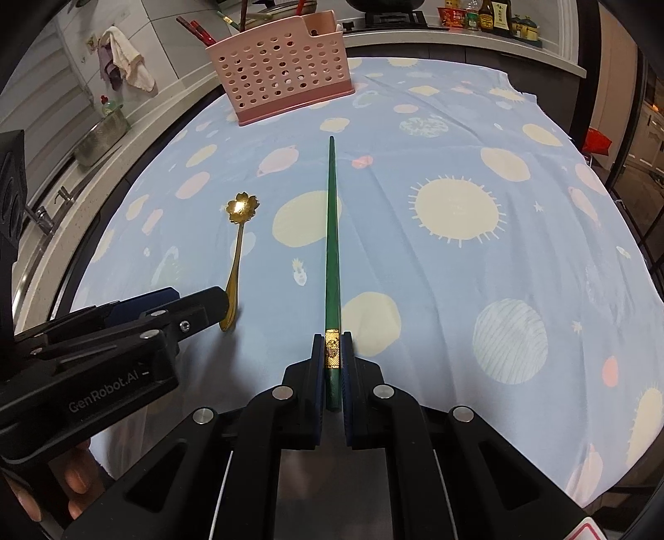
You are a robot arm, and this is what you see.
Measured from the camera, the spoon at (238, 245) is 0.18 metres away.
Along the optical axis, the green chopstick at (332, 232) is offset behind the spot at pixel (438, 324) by 0.04 metres.
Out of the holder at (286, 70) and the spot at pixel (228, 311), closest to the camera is the spot at pixel (228, 311).
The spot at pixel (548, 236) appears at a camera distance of 0.13 metres.
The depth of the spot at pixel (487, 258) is 0.13 metres.
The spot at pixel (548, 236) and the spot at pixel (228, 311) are 0.22 metres apart.
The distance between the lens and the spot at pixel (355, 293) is 0.14 metres.
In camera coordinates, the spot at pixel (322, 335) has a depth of 0.12 metres.
